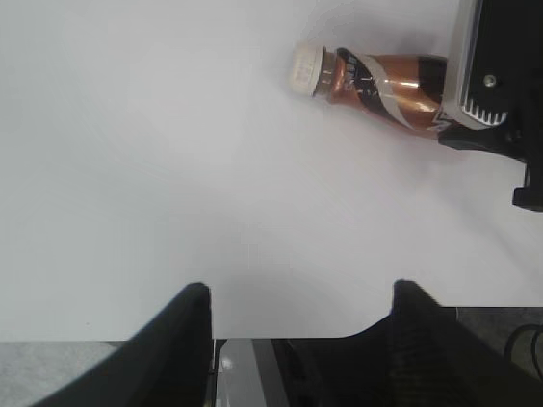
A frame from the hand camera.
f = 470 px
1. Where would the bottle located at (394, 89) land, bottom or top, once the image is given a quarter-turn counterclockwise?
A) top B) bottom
A
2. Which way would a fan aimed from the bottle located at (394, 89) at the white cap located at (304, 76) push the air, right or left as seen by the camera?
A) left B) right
A
